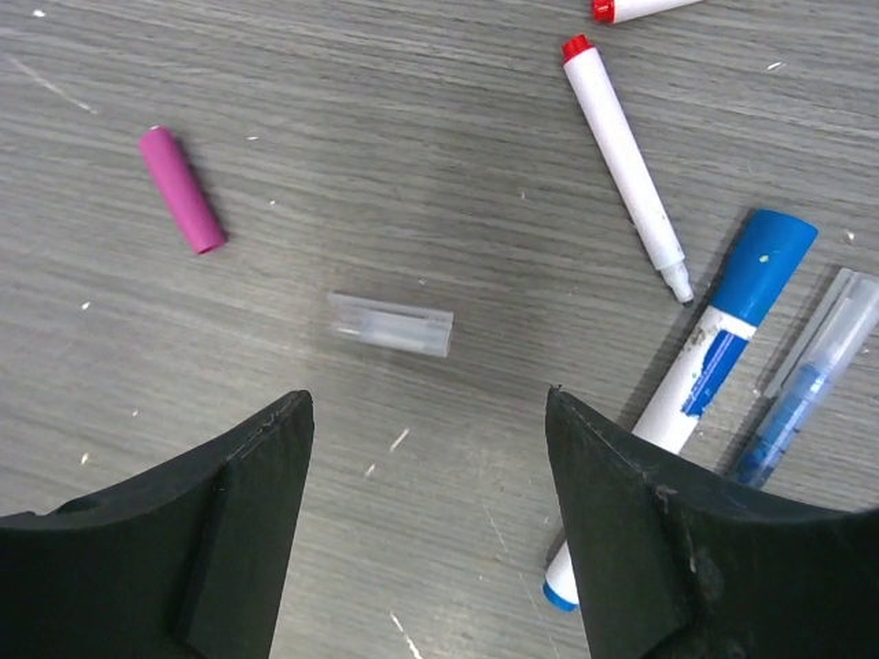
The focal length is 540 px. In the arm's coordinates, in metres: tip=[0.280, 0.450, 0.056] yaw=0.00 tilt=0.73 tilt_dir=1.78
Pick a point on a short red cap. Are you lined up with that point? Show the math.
Short red cap: pixel (578, 44)
Where the gripper would land if lowered straight down: (446, 369)
Gap right in the image ~ 0.040 m
Gap up in the image ~ 0.098 m
Image right, in the arm's axes = (cos(yaw), sin(yaw)) = (cos(0.00), sin(0.00)) = (1.000, 0.000)
Image up, in the arm's axes = (-sin(yaw), cos(yaw)) = (0.000, 1.000)
Move = gap right * image right + gap up * image up = 0.040 * (1.000, 0.000) + 0.098 * (0.000, 1.000) = (0.040, 0.098) m
Goal = tip + move = (0.280, 0.450) + (0.040, 0.098) = (0.320, 0.548) m
Distance to move = sqrt(0.040**2 + 0.098**2) = 0.106 m
Lined up (within 0.02 m)? 0.106 >= 0.02, so no
